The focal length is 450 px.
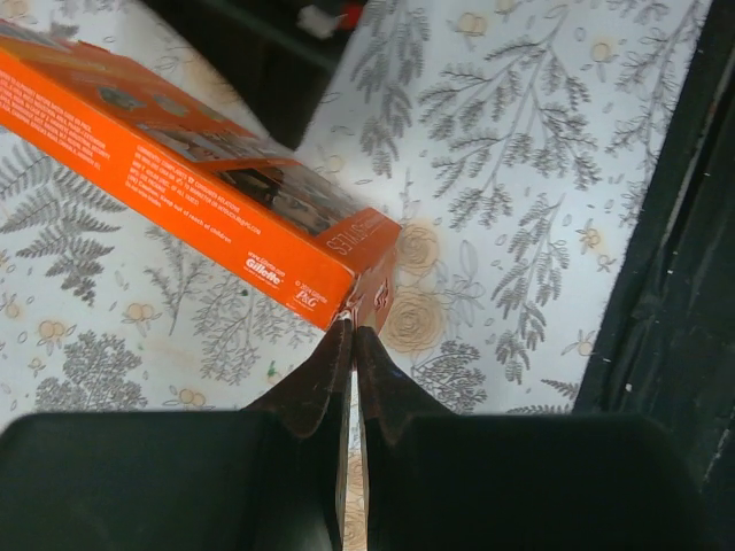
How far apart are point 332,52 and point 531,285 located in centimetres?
17.5

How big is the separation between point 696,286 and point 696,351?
3.9 cm

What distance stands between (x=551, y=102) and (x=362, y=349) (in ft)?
0.63

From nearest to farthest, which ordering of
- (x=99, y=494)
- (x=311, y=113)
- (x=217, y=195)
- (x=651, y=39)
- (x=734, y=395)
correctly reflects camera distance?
(x=99, y=494) → (x=217, y=195) → (x=311, y=113) → (x=651, y=39) → (x=734, y=395)

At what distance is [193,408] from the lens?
282 millimetres

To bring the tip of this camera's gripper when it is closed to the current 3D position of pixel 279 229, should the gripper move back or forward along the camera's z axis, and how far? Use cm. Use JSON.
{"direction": "back", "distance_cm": 2.1}

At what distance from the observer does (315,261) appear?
0.13 meters

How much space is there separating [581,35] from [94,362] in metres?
0.34

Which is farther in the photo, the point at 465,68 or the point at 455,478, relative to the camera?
the point at 465,68

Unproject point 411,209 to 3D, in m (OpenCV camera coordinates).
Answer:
(0.030, -0.039, 0.250)

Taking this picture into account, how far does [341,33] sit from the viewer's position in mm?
134

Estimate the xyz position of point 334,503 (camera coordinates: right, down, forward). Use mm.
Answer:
(-3, 29, 58)

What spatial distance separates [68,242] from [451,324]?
0.23 meters

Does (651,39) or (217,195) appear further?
(651,39)

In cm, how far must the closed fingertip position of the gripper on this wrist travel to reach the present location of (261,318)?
13.1

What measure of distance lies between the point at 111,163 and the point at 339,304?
0.08 meters

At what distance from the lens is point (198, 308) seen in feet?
0.88

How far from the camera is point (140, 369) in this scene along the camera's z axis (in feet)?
0.92

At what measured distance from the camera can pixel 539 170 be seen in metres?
0.24

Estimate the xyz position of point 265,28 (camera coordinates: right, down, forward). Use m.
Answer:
(-0.027, -0.073, 0.130)

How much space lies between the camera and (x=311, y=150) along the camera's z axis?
0.25m

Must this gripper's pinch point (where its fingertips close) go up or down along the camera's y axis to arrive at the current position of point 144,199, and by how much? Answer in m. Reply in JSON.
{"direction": "up", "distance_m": 0.042}

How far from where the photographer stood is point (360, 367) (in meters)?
0.11

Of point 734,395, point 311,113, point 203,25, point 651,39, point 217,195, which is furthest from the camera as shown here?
point 734,395

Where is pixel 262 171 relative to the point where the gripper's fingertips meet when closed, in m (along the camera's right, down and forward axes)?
(-0.036, -0.060, 0.024)

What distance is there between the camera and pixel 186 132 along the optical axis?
16.2 centimetres
